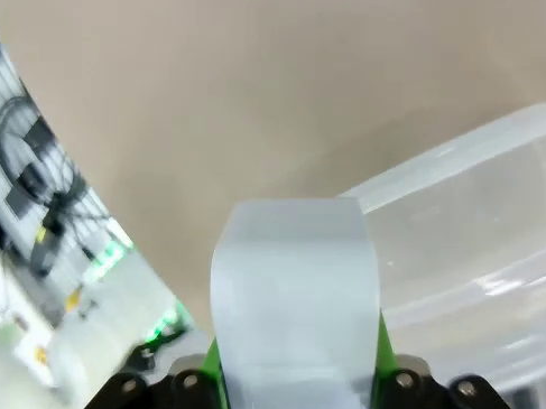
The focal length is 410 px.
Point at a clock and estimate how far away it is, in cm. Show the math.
Pixel: (296, 318)
Edge pixels: (217, 335), (376, 333)
Size in pixels = √((376 − 217)² + (335 − 333)²) = 159 px
Actual size ≈ 4.3 cm
Distance = focal length × actual size ÷ size in pixels = 410 × 4.3 ÷ 159 = 11.1 cm
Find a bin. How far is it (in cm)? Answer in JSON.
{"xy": [503, 240], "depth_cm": 33.9}
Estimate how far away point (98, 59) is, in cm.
36.8
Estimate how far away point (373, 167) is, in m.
0.34
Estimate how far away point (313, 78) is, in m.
0.32
